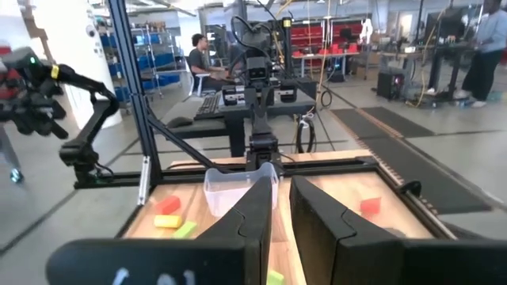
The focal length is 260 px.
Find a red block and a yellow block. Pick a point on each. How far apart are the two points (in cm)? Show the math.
Red block: pixel (169, 205), depth: about 69.2 cm
Yellow block: pixel (164, 221), depth: about 63.8 cm
Offset across the image: about 2.7 cm
Depth offset = 69.2 - 63.8 = 5.4 cm
Total distance = sqrt(offset across the image^2 + depth offset^2) = sqrt(2.7^2 + 5.4^2) = 6.0 cm
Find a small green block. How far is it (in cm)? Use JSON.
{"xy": [184, 233], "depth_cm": 60.4}
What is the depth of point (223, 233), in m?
0.060
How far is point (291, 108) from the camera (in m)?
1.194
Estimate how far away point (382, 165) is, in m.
0.840
